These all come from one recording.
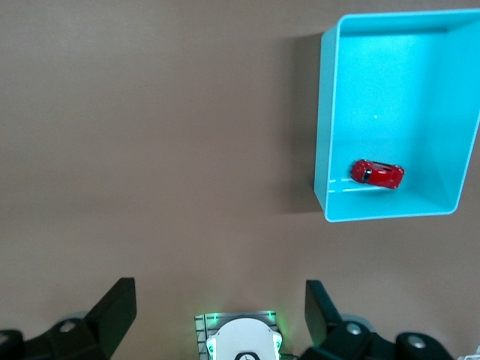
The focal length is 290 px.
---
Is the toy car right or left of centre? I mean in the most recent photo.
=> right
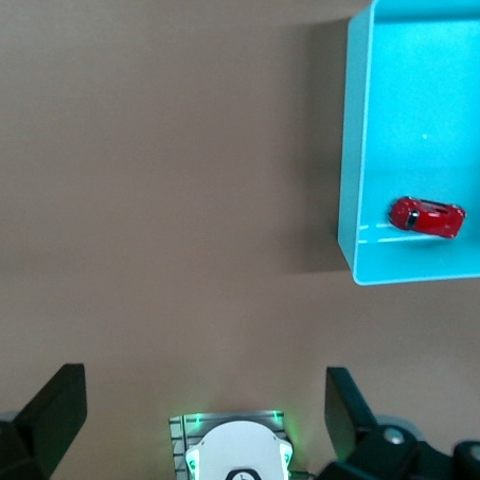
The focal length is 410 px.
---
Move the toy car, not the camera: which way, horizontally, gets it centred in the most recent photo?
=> left
